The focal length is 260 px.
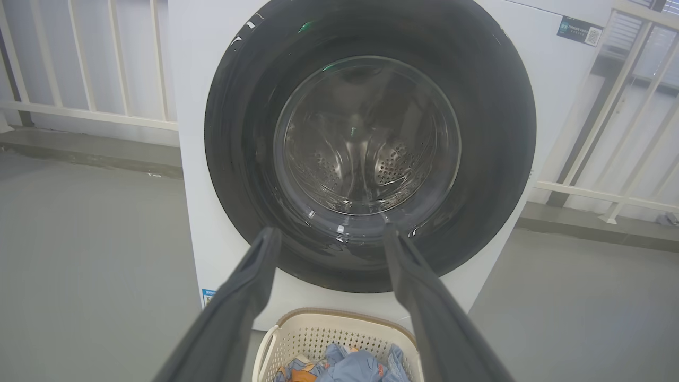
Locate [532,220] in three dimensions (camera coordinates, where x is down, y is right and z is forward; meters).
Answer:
(0.172, 0.885, 1.192)

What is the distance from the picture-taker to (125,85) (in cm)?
105.9

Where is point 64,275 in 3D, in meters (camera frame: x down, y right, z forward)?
(0.232, -0.688, 0.636)

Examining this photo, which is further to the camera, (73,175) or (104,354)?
(73,175)

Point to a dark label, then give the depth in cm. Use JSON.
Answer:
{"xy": [579, 30], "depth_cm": 32.3}

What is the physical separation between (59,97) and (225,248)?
124.3cm

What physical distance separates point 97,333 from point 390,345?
0.602 m

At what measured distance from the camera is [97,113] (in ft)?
3.610

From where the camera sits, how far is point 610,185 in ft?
3.708

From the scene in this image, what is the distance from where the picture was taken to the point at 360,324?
0.528 metres

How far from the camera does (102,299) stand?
59.9cm

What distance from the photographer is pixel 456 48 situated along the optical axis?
0.309 metres

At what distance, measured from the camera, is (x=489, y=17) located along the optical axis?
0.299m

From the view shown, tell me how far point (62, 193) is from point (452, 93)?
130.4cm

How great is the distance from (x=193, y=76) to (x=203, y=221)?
23.7 centimetres

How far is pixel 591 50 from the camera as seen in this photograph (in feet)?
1.087

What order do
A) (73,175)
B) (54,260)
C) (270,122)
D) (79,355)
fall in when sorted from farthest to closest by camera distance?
(73,175) > (54,260) > (79,355) > (270,122)

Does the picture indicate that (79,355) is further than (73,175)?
No
